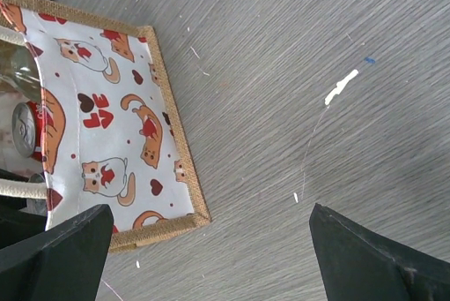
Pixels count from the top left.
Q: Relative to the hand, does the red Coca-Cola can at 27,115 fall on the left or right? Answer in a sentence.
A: The lateral correction needed for the red Coca-Cola can at 27,115 is to the left.
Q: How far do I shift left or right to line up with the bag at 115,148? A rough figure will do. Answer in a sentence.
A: The sideways correction needed to align the end effector with the bag at 115,148 is 8 centimeters to the left.
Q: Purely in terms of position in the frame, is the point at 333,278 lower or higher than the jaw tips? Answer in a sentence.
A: The point at 333,278 is lower in the frame.
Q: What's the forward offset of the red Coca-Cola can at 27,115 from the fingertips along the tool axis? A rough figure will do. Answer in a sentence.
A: Depth-wise, along the approach, the red Coca-Cola can at 27,115 lies in front of the fingers by 17 centimeters.
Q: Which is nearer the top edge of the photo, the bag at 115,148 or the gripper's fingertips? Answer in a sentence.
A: The bag at 115,148 is closer to the top edge than the gripper's fingertips.
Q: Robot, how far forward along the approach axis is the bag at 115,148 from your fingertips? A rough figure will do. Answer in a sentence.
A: The forward offset of the bag at 115,148 from the gripper's fingertips along the tool axis is 11 centimeters.
